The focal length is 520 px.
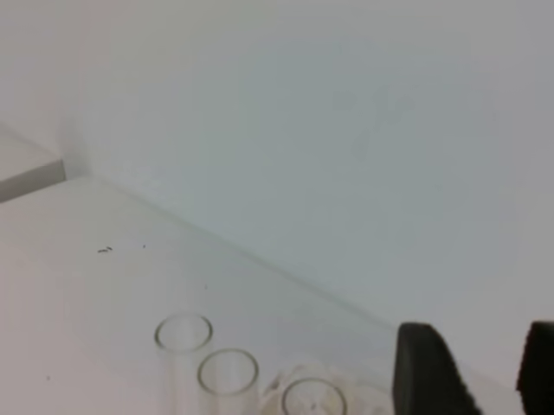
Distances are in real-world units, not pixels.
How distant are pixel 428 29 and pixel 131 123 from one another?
1.060ft

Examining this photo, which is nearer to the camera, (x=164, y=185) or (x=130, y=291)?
(x=130, y=291)

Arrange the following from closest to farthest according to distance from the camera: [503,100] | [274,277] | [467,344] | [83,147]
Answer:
[503,100] < [467,344] < [274,277] < [83,147]

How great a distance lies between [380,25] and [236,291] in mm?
222

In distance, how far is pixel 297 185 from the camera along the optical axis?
1.331 feet

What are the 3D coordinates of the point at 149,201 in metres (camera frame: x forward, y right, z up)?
(0.549, -0.124, 0.023)

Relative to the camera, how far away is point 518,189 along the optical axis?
0.975ft

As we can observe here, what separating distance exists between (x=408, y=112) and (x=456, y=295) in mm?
123

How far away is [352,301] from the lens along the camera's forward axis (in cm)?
40.4

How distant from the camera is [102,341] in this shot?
36.2cm

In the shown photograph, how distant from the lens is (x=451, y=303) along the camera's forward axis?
1.153 feet

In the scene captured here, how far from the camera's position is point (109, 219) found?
513 mm

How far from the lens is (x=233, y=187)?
45.7cm

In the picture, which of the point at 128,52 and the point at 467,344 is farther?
the point at 128,52

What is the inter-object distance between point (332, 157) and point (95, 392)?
8.60 inches

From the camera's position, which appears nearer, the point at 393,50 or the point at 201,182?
the point at 393,50

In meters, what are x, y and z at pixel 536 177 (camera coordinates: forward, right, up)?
(0.289, 0.146, 0.025)

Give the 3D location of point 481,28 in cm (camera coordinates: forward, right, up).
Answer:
(28.0, 11.3, 10.3)

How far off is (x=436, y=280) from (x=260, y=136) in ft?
0.558

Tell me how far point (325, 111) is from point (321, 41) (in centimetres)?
4.6

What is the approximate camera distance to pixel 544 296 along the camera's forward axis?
30.8cm

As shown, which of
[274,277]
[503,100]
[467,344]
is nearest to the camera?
[503,100]

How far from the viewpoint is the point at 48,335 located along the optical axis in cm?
36.4
